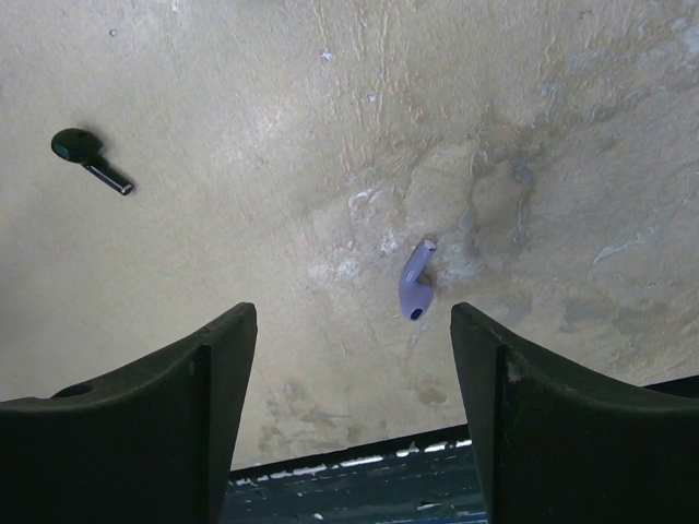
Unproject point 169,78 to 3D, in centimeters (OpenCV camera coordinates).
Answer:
(-6.9, -7.0, 15.7)

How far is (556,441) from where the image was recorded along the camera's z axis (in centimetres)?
7.1

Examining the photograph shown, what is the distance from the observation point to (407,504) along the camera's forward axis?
0.854 ft

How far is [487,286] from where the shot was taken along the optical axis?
0.567 feet

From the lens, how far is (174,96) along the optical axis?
0.160 m

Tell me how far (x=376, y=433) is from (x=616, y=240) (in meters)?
0.157

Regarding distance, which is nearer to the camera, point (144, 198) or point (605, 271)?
point (605, 271)

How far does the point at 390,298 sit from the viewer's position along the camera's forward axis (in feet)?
0.613

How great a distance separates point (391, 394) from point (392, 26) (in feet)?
0.538

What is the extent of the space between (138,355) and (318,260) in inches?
5.48

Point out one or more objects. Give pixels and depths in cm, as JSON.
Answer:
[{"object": "table", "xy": [218, 66], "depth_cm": 15.0}, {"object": "lavender earbud", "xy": [415, 282], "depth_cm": 17.4}, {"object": "black earbud", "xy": [90, 144], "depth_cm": 17.3}]

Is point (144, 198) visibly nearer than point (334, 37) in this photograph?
No

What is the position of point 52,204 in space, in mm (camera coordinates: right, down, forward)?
(-145, -30, 202)

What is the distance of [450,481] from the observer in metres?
0.239

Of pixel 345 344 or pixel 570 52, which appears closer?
pixel 570 52

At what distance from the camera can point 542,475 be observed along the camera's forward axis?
77 millimetres

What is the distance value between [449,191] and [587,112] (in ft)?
0.162

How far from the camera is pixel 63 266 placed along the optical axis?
22.3 cm
